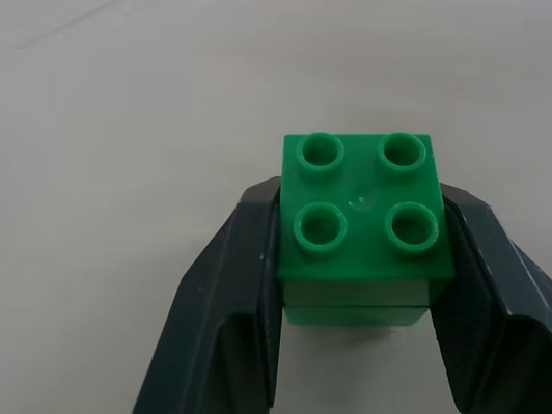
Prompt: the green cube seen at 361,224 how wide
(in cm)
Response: 3.0 cm.

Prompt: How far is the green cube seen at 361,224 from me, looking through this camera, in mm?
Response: 75 mm.

